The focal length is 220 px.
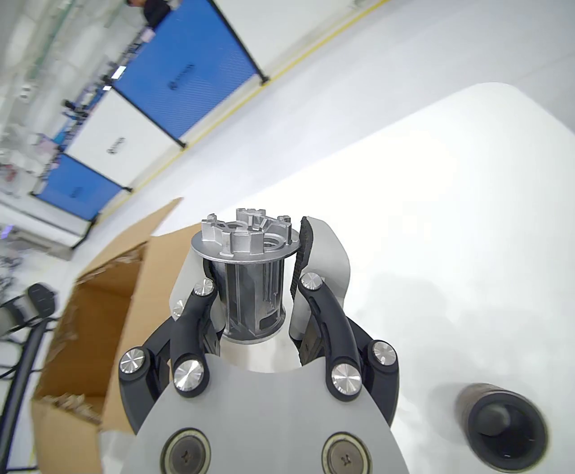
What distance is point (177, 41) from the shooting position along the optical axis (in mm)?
2134

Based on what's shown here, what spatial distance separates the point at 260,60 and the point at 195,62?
72.2 centimetres

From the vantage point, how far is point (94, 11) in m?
2.18

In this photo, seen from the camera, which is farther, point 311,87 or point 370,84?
point 311,87

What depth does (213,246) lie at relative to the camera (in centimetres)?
9.9

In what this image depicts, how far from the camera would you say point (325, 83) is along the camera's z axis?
1.78 meters

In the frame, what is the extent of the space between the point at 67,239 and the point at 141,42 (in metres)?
3.54

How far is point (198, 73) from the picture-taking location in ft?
7.89

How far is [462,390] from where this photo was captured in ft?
0.59

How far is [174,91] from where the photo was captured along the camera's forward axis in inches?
99.38

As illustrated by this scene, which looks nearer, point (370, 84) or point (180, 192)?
point (370, 84)

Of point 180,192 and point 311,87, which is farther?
point 180,192

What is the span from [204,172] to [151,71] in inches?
52.10

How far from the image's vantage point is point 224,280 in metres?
0.10

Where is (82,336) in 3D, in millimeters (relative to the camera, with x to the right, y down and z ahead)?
(-399, 221, 427)

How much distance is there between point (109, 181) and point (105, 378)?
3959mm

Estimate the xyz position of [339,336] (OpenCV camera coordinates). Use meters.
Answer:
(0.020, 0.034, 0.068)

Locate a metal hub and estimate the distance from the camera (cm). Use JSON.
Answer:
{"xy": [245, 233], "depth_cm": 9.3}
